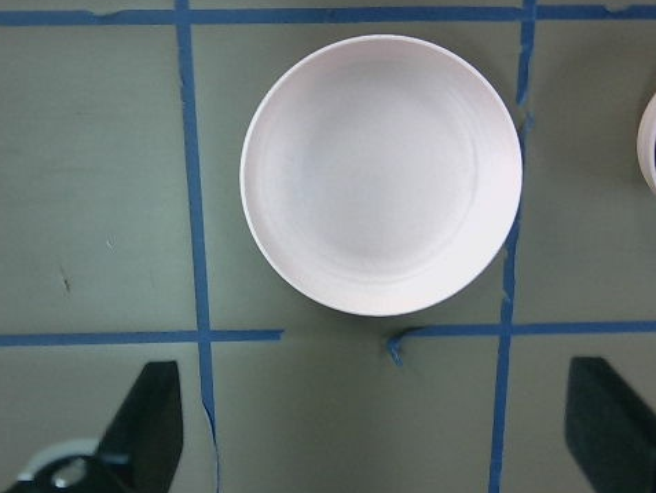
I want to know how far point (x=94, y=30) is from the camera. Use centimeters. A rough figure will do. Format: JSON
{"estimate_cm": 43}
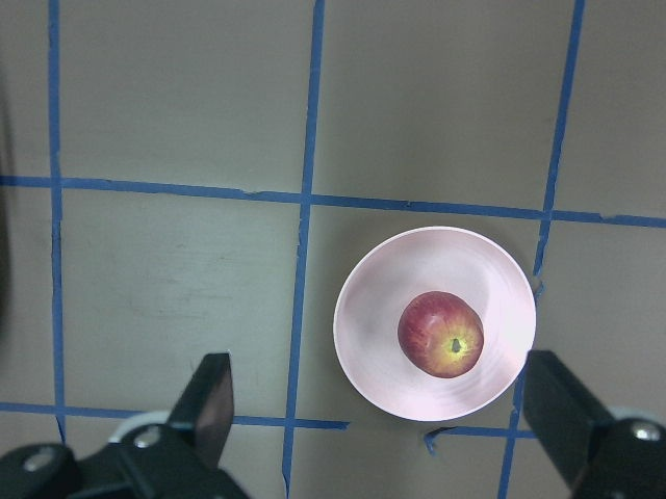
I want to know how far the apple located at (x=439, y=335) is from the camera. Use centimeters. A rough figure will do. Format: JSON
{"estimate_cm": 42}
